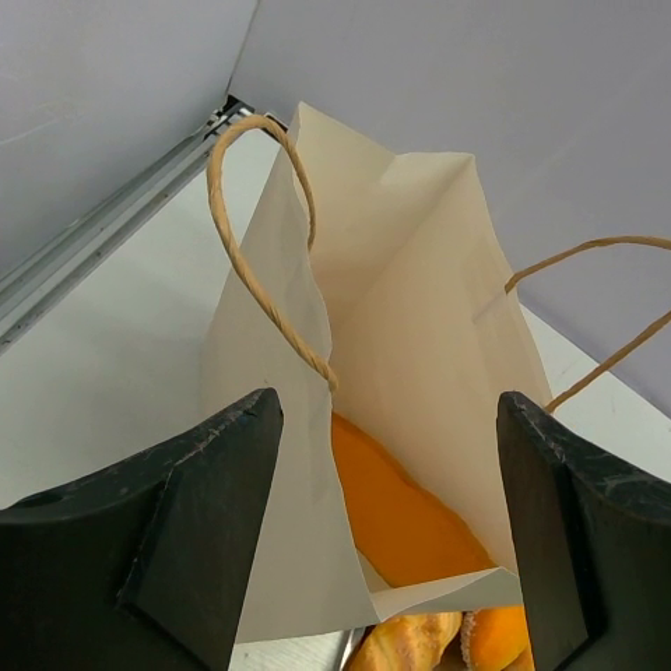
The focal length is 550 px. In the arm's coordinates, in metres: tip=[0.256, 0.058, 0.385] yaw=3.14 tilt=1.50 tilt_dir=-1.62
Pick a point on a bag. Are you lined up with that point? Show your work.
Bag: pixel (406, 276)
Spot straight below the gripper: (141, 593)
Gap right in the picture ≈ 0.099 m
Gap up in the picture ≈ 0.200 m
Picture right, in the arm's axes = (cos(yaw), sin(yaw)) = (cos(3.14), sin(3.14)) = (-1.000, 0.002)
Picture up, in the arm's axes = (-sin(yaw), cos(yaw)) = (-0.002, -1.000)
Move = gap right × picture right + gap up × picture up = 0.099 × (-1.000, 0.002) + 0.200 × (-0.002, -1.000) = (-0.099, -0.200) m
New position = tip + move = (0.256, 0.058) + (-0.099, -0.200) = (0.157, -0.142) m
Distance to move = √((-0.099)² + (-0.200)²) = 0.223 m
Lined up (within 0.02 m)? 0.223 ≥ 0.02, so no
